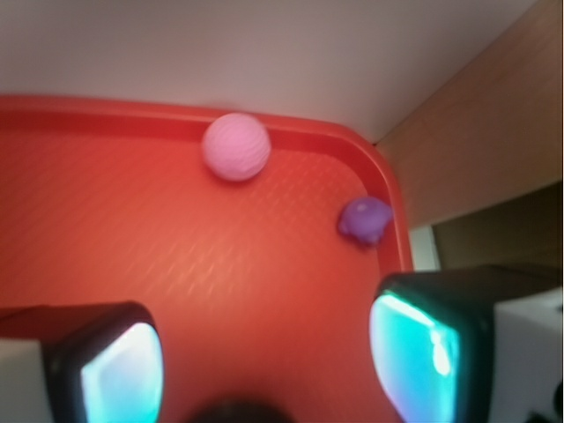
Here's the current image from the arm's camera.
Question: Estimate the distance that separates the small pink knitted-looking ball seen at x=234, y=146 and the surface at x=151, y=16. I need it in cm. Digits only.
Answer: 7.4

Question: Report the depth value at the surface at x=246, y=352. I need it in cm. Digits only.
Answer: 16.6

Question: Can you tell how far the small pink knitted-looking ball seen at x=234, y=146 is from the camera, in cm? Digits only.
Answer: 16.5

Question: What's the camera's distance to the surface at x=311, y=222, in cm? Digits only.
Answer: 19.9

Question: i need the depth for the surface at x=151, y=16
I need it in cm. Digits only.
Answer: 12.9

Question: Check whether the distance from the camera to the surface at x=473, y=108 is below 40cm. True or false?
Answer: true

